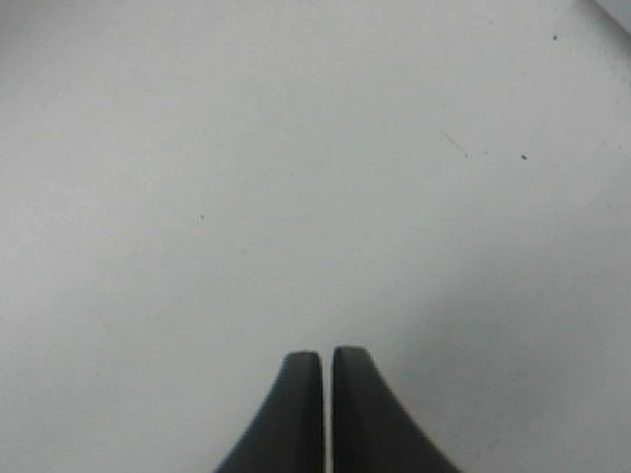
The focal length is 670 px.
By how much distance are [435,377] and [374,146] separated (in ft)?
0.266

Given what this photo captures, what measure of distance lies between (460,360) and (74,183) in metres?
0.141

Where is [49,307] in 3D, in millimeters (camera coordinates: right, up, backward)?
(-86, -23, -221)

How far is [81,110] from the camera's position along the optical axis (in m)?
0.223

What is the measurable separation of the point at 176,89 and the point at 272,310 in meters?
0.080

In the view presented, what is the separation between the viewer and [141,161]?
8.81 inches

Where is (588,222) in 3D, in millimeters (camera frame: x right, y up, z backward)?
(95, 5, -236)

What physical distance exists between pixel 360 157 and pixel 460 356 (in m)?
0.076

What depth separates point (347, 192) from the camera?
0.229 m

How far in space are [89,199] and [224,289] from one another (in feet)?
0.175

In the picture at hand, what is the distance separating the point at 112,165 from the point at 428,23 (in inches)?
4.61

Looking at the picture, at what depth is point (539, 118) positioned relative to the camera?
235 millimetres

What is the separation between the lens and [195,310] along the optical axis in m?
0.224

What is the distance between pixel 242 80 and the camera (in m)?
0.227

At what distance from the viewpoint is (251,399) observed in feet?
0.740

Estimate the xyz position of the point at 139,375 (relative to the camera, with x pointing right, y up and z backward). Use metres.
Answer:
(-0.058, -0.045, -0.223)

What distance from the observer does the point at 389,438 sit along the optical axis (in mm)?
89

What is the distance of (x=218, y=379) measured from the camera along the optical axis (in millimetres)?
225
